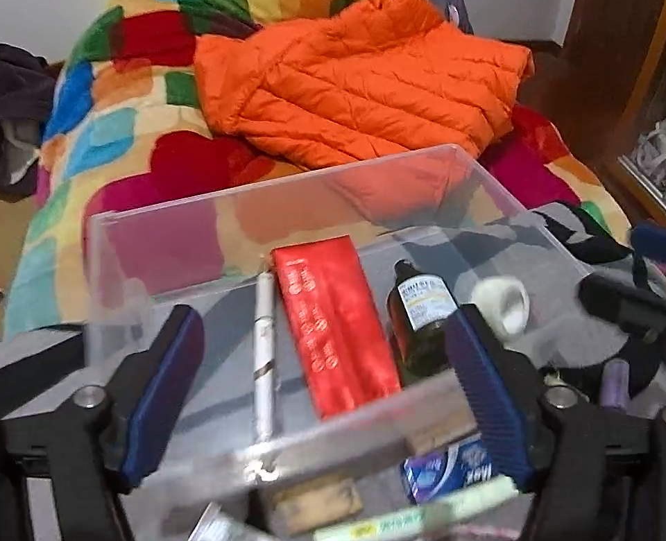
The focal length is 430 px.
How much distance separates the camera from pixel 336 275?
26.9cm

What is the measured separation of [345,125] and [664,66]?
1.288 metres

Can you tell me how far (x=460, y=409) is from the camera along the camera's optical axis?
0.728ft

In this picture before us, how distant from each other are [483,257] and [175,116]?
47.8 cm

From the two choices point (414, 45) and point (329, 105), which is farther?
point (414, 45)

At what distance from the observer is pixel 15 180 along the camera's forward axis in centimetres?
68.5

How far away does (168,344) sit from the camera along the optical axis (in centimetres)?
9.9

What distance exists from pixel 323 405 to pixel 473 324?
0.147 metres

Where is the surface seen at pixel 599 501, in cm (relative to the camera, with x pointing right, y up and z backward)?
(4.1, -3.8, -5.0)

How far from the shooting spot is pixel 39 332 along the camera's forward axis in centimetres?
25.6

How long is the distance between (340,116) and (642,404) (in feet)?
1.490

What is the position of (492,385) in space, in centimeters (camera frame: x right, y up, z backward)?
(3.3, -2.5, -8.3)

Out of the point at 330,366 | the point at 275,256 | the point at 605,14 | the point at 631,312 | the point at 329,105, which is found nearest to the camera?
the point at 631,312

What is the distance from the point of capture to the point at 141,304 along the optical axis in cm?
27.1

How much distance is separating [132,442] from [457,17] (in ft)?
5.950

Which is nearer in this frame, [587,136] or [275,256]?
[275,256]

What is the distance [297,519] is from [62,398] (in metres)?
0.157

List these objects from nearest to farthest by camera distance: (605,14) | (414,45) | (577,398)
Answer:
(577,398), (414,45), (605,14)

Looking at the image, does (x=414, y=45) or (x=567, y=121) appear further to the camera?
(x=567, y=121)

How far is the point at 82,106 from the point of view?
0.580 m

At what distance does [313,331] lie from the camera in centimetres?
25.0

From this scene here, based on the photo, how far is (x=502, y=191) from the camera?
258 millimetres

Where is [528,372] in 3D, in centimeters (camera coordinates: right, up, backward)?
(4.2, -2.3, -8.4)
